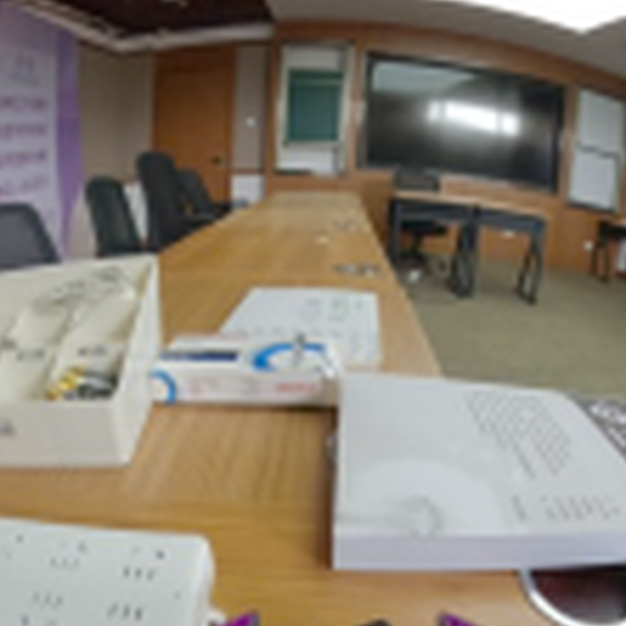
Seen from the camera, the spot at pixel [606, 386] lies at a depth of 223.0 cm.
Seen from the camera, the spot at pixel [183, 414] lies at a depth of 39.1 cm.
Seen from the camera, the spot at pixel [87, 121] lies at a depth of 414.2 cm.
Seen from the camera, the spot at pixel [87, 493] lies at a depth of 28.8 cm.
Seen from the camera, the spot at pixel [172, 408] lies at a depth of 40.1 cm.
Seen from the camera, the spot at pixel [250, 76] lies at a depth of 487.7 cm.
